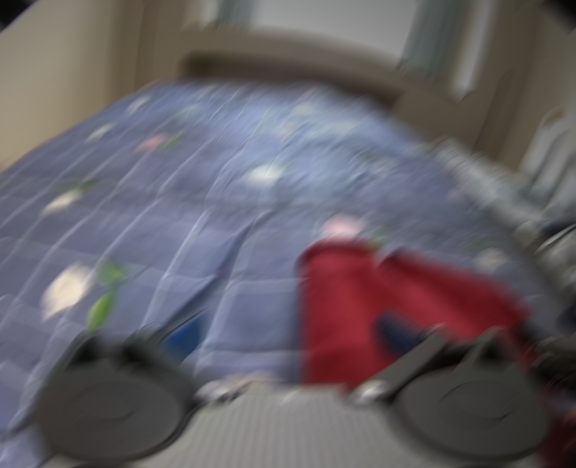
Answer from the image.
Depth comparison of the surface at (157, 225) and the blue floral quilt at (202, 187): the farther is the blue floral quilt at (202, 187).
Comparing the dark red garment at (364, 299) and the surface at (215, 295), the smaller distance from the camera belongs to the dark red garment at (364, 299).
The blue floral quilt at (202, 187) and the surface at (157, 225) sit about 3.6 in from each other.
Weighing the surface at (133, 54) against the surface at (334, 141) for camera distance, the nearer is the surface at (334, 141).
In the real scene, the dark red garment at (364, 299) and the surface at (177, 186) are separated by 10.7 in, point to point.
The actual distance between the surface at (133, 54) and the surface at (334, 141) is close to 64.0 in.
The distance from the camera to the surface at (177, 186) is 12.6 in.
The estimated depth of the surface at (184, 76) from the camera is 52.7 in.
